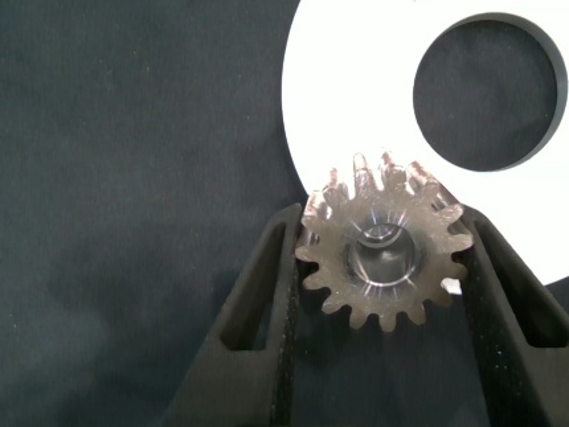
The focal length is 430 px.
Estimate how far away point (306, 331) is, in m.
0.163
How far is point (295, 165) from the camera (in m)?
0.146
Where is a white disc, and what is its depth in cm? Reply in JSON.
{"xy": [360, 40], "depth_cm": 13.8}
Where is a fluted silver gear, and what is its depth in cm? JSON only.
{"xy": [384, 235], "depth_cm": 10.2}
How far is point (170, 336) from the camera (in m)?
0.166
